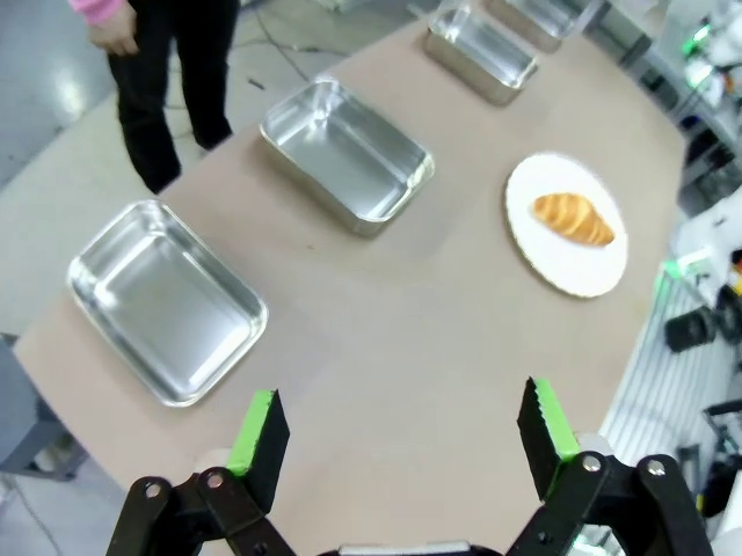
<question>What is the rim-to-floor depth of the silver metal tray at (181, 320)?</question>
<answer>about 4.9 cm</answer>
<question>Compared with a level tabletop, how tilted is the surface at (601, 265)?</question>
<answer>about 9 deg</answer>
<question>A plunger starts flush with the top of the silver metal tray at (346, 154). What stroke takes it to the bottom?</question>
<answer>about 5.1 cm</answer>
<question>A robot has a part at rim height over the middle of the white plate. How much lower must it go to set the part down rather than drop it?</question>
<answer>about 1.1 cm</answer>
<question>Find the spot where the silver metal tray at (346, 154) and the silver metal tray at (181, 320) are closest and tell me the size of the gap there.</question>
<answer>about 12.0 cm</answer>
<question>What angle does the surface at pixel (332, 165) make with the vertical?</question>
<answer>about 88 deg</answer>
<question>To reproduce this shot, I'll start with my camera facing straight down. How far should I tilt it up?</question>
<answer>about 24 deg</answer>
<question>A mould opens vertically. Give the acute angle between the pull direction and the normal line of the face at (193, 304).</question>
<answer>about 1 deg</answer>
